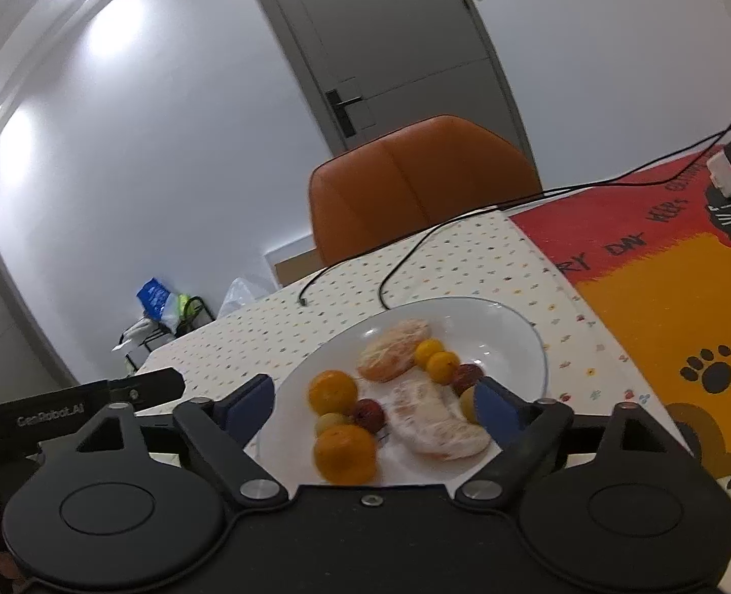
Prompt: In three-dimensional space, how far apart are the spot at (148, 162) and the spot at (636, 433)? (in centimeters)
Response: approx 211.2 centimeters

Prompt: Which is the far one, the spot at (515, 8) or the spot at (287, 428)?
Response: The spot at (515, 8), it's more distant.

Prompt: depth from camera for the spot at (498, 87)
(in centimeters)
Response: Maybe 145.8 centimeters.

Prompt: depth of the spot at (328, 211)
(in centimeters)
Response: The camera is 66.6 centimeters from the spot at (328, 211).

Prompt: Can you measure the spot at (328, 211) to the spot at (297, 264)? (in centimeters)
Response: Around 119.4 centimeters, point to point.

Prompt: How far away does the spot at (148, 162) sit from the point where this was shot? (in centimeters)
Response: About 165.2 centimeters.

Prompt: Find the distance between the spot at (297, 264) and the camera. (in centimeters)
Response: Estimated at 183.0 centimeters.

Prompt: What distance separates the spot at (636, 433) from the camera? (in centimeters)
Response: Roughly 6.9 centimeters from the viewpoint.

